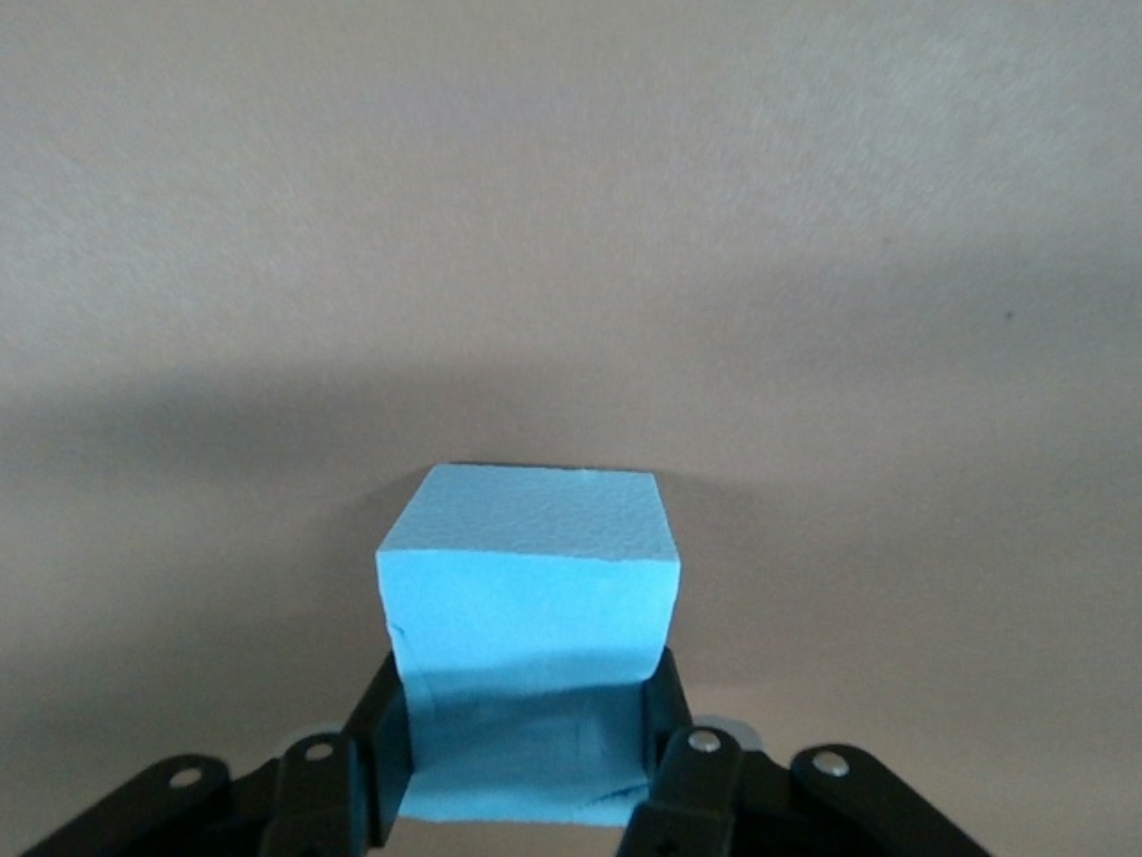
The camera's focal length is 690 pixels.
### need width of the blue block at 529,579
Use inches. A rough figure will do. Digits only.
2

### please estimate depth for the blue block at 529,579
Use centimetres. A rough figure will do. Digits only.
13

